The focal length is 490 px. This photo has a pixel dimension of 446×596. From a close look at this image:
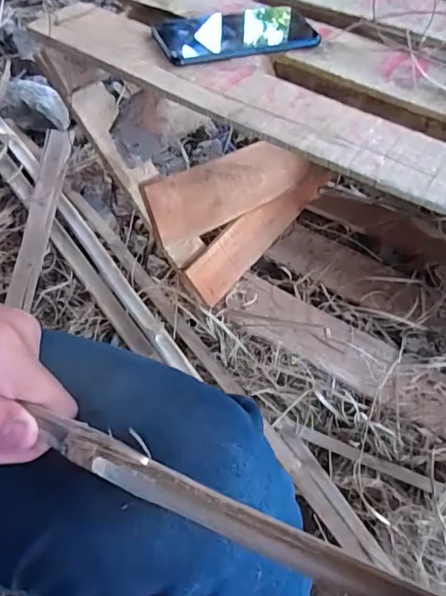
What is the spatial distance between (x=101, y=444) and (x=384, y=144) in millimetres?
322

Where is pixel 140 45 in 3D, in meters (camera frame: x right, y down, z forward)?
(-0.077, -0.245, 0.466)

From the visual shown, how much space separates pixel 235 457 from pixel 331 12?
20.05 inches

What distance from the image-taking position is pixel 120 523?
20.3cm

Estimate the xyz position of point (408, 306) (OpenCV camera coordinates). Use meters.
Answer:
(0.252, 0.009, 0.648)

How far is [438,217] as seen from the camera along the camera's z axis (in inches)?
28.92

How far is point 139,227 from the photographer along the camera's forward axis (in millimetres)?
776

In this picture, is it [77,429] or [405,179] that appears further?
[405,179]

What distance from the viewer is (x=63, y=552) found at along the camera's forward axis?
0.719 feet

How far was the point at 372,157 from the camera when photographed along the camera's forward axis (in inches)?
14.81

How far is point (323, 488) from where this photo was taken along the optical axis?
1.920ft

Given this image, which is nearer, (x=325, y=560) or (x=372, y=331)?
(x=325, y=560)

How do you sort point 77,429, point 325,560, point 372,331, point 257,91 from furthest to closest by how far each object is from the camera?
point 372,331 > point 257,91 > point 77,429 > point 325,560

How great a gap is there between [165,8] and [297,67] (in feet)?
0.566

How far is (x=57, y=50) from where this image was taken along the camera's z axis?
47.9 centimetres

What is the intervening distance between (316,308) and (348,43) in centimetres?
32.5

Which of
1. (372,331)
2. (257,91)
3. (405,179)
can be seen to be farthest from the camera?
(372,331)

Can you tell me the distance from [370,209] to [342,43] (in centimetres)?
31.6

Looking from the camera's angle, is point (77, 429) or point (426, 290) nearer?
point (77, 429)

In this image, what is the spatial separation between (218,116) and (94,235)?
0.389 meters

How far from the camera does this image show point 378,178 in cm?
36.2

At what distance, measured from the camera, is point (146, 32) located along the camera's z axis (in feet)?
1.590

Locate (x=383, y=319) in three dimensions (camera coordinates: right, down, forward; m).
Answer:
(0.216, 0.026, 0.642)
